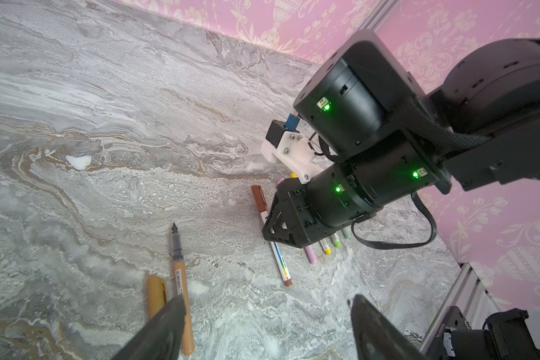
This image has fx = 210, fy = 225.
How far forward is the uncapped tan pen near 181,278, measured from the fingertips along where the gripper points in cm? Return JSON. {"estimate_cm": 9.7}
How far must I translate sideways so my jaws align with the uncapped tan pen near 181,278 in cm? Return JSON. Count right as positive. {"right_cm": -8.9}
